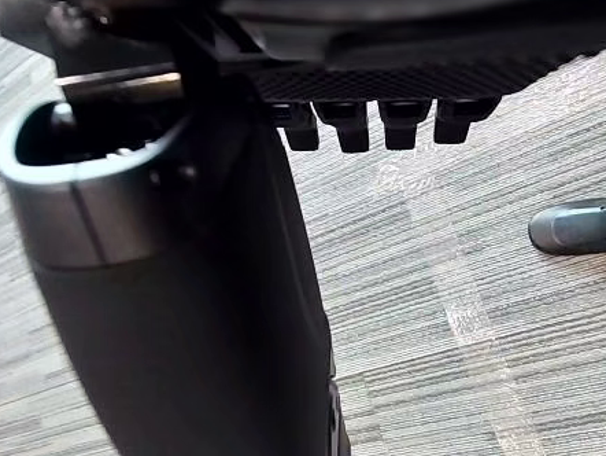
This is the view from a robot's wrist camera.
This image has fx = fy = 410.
(1) Which is the more faraway one, point (37, 448) or point (358, 438)? Tell me briefly.
Solution: point (37, 448)
(2) Which is the more faraway one, point (104, 30) or point (28, 330)? Tell me briefly.
Solution: point (28, 330)
(3) Which is the more faraway one, point (573, 205) or point (321, 206)? Tell me briefly.
Solution: point (321, 206)
(4) Point (518, 392) — depth? Tell me briefly.
Solution: Looks like 54.0 cm.
(5) Distance, point (321, 206) to point (518, 392)? Tell me briefly.
Solution: 38.5 cm
(6) Tell me how far it is between point (573, 205) and point (28, 330). Tell me briefly.
Solution: Looks like 107.9 cm.
